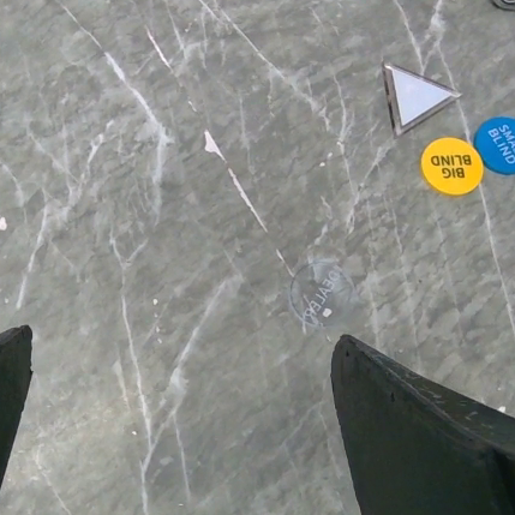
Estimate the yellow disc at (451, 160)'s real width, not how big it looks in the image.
About 50 millimeters.
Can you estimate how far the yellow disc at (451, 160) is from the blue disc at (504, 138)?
About 50 millimeters.
